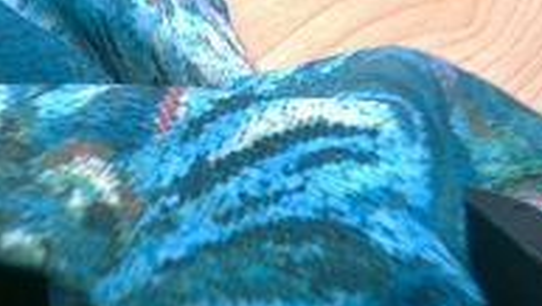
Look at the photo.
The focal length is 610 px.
[INFO] the surface at (285, 234) range from camera: 2.6 inches
[INFO] the cloth near (226, 211) range from camera: 2.7 inches
[INFO] the surface at (164, 32) range from camera: 4.9 inches
[INFO] the surface at (417, 254) range from camera: 2.6 inches
[INFO] the surface at (419, 270) range from camera: 2.6 inches
[INFO] the surface at (383, 15) range from camera: 9.1 inches
[INFO] camera range to the surface at (380, 282): 2.5 inches
